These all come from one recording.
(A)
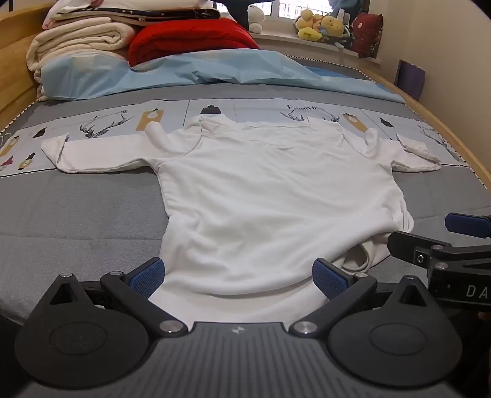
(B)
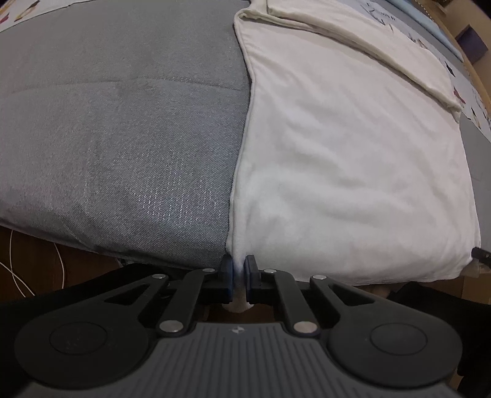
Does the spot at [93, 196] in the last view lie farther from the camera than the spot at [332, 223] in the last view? no
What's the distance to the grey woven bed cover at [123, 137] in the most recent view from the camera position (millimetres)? I'd say 164 millimeters.
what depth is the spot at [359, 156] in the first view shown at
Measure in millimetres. 446 millimeters.
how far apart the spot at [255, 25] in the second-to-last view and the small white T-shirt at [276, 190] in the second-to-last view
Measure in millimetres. Approximately 1367 millimeters.
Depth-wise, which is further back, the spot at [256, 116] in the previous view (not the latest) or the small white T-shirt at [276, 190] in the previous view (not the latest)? The spot at [256, 116] in the previous view (not the latest).
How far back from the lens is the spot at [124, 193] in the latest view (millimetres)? The spot at [124, 193] in the latest view sits about 155 millimeters away.
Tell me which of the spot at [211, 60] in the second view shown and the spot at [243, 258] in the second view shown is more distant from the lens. My answer is the spot at [211, 60] in the second view shown.
